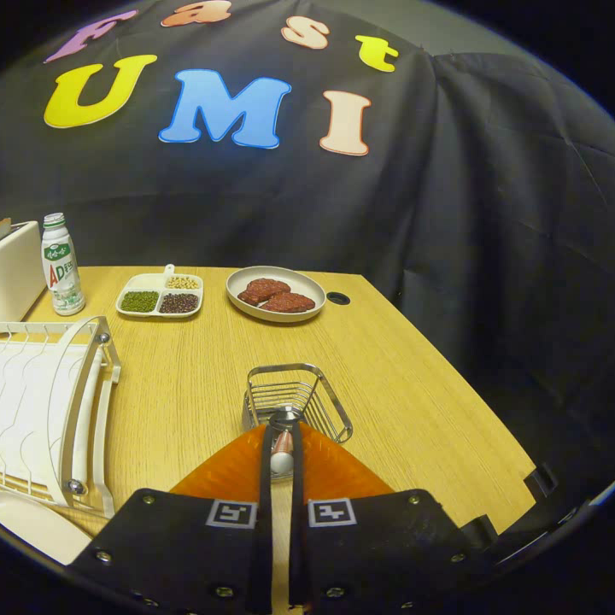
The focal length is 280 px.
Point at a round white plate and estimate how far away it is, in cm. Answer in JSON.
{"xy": [243, 276], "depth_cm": 60.3}
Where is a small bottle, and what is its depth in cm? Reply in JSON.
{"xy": [57, 246], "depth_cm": 30.9}
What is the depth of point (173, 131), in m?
0.54
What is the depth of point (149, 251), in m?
0.72
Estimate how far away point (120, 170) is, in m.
0.55
